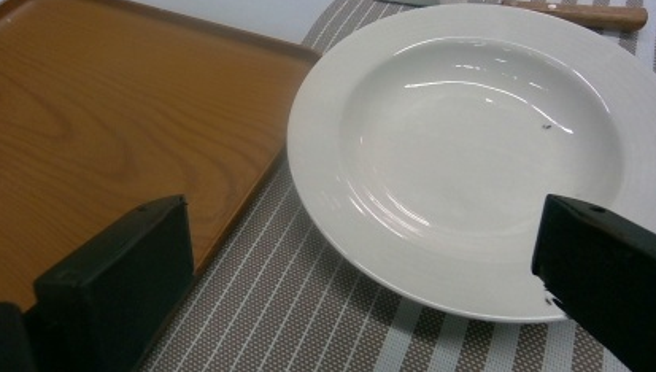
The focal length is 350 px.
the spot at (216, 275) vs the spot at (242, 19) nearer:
spot at (216, 275)
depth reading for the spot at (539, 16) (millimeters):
226
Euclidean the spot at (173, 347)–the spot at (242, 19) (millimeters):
279
